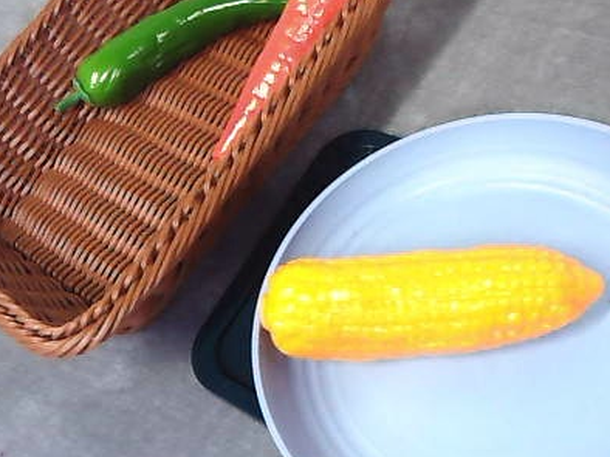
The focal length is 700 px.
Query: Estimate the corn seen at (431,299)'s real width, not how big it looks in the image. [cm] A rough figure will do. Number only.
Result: 4
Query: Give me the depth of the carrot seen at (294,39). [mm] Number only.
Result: 350
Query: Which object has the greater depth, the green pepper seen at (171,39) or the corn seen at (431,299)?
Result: green pepper
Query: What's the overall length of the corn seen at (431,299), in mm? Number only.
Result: 138
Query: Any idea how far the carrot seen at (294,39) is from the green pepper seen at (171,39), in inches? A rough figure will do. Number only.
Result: 4
